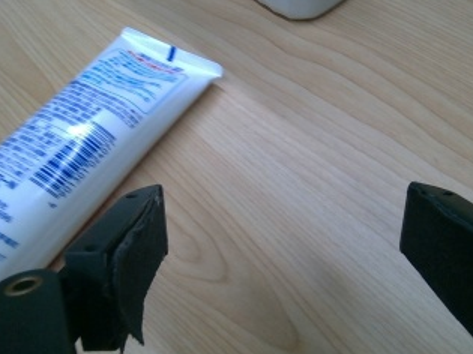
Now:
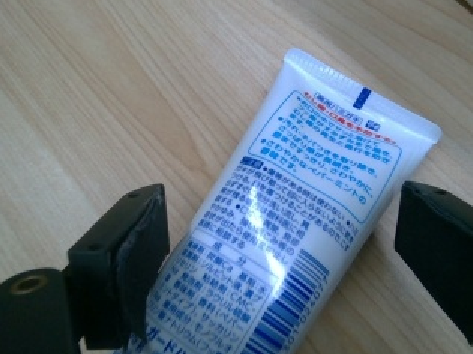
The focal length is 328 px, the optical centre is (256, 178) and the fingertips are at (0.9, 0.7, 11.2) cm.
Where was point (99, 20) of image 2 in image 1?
out of view
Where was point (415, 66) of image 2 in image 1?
[218, 38]
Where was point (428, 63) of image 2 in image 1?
[228, 35]
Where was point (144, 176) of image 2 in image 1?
[13, 114]
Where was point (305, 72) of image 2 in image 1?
[134, 42]
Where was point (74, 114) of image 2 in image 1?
out of view
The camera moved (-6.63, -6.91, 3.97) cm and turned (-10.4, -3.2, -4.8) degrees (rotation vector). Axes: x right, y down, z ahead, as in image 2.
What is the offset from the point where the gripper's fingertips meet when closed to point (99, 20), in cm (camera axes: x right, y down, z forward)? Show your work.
Match in image 1: out of view, so can't triangulate
Estimated depth ≈ 14.0 cm
Right of the camera = (x - centre x) × depth / focal length = (99 - 256) × 14.0 / 328 = -6.7 cm
Down from the camera = (y - centre y) × depth / focal length = (20 - 178) × 14.0 / 328 = -6.7 cm
Offset = (right, down, depth) - fingertips = (-6.7, -6.7, 14.0) - (0.9, 0.7, 11.2) = (-7.6, -7.4, 2.8) cm
Between the fingers? no
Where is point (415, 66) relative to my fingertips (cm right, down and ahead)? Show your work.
Match in image 1: (218, 38)
Lens distortion: small
Without the rotation = (218, 38) rotated by (10.4, 3.2, 4.8) degrees = (249, -41)
Parallax in x = 249 - 415 = -166 px
Pixels from centre = 249 - 256 = -7 px
Depth = (focal length × move right - pixels from centre × move ahead) / parallax = (328 × (-6.63) - (-7) × 3.97) / (-166) = (-2174.64 - (-27.79)) / (-166) = -2146.85 / (-166) = 12.9 cm
Right of the camera = (x - centre x) × depth / focal length = (415 - 256) × 12.9 / 328 = 6.3 cm
Down from the camera = (y - centre y) × depth / focal length = (66 - 178) × 12.9 / 328 = -4.4 cm
Offset = (right, down, depth) - fingertips = (6.3, -4.4, 12.9) - (0.9, 0.7, 11.2) = (5.4, -5.1, 1.7) cm
Between the fingers? no
